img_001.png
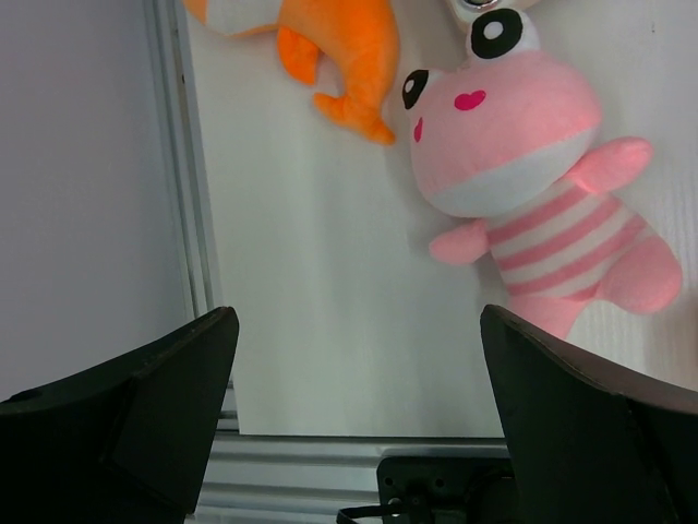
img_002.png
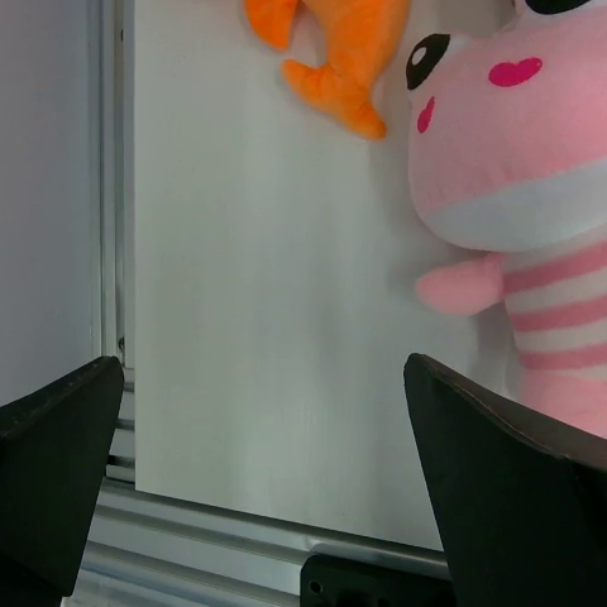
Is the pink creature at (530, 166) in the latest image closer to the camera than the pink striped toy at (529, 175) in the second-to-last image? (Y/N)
Y
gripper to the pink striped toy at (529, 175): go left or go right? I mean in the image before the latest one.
right
